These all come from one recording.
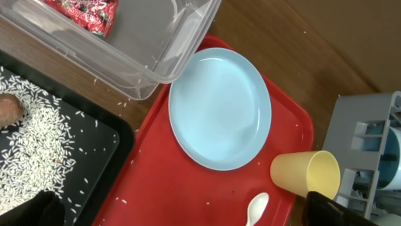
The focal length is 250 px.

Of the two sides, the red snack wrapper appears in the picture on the left.
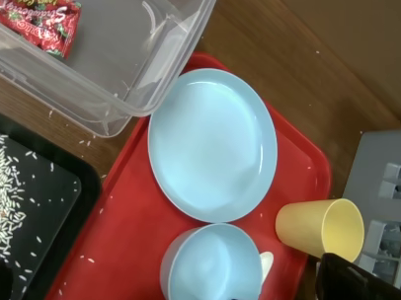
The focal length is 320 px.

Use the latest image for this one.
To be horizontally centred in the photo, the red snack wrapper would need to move right.
